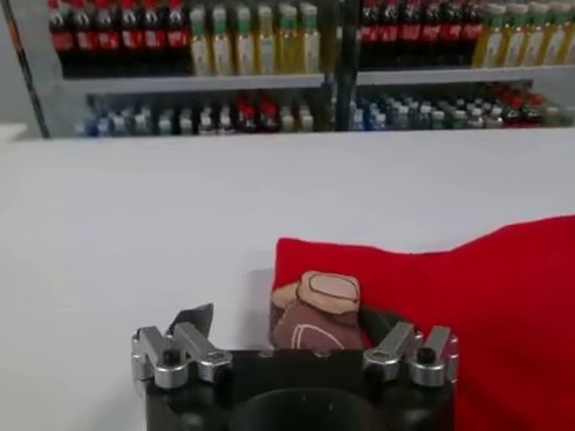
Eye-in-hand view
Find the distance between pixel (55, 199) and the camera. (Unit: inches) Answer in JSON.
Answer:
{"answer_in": 16.4}
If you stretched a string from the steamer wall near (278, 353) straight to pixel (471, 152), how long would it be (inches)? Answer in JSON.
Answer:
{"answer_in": null}
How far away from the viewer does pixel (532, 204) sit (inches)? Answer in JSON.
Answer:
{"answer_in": 17.1}
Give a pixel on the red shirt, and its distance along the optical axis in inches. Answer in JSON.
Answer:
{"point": [486, 305], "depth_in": 10.4}
